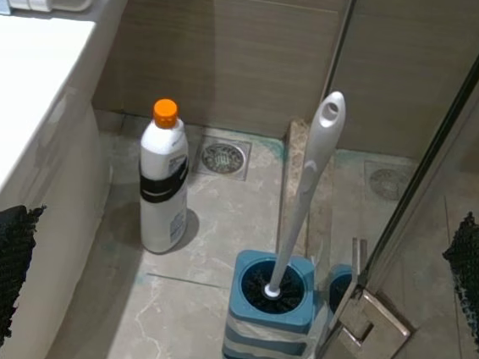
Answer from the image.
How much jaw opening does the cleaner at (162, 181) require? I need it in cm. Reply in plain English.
roughly 7.3 cm

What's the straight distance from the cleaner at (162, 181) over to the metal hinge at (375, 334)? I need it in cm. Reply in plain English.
Straight line: 38.9 cm.

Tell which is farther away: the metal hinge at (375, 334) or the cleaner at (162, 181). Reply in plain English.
My answer is the cleaner.

